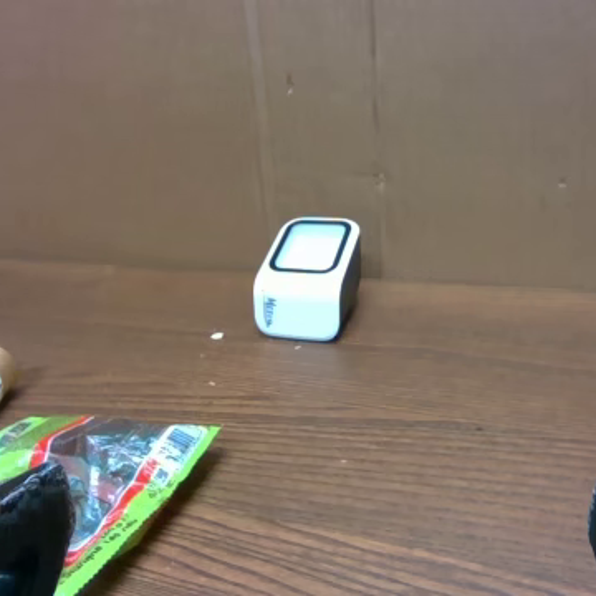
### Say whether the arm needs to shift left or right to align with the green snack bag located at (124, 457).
left

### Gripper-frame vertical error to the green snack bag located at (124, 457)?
Down: 17.2 centimeters

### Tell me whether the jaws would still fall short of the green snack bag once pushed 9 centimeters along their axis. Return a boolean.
True

